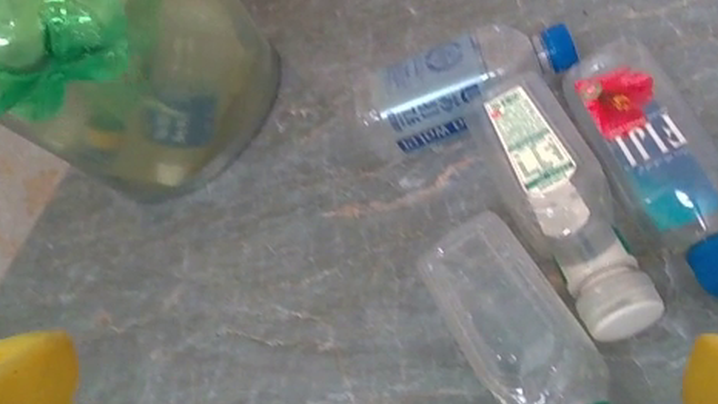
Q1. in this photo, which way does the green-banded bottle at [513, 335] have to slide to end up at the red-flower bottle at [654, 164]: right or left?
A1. right

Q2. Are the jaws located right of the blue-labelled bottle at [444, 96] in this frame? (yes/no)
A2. no

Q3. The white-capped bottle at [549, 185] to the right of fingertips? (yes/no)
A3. yes

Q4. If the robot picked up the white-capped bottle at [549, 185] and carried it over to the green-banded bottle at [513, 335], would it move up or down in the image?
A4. down

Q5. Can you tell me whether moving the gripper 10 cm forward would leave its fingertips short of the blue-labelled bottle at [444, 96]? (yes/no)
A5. yes

